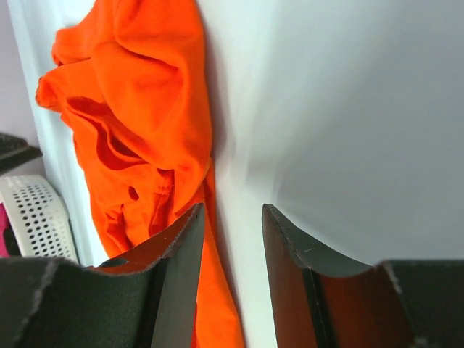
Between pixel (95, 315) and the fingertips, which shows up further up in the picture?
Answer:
In the picture, the fingertips appear further up.
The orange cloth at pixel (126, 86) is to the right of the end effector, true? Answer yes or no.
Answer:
no
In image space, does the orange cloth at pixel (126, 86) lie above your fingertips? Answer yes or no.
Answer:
Yes.
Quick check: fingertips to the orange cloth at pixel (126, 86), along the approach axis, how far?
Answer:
About 8.5 centimetres along the axis.
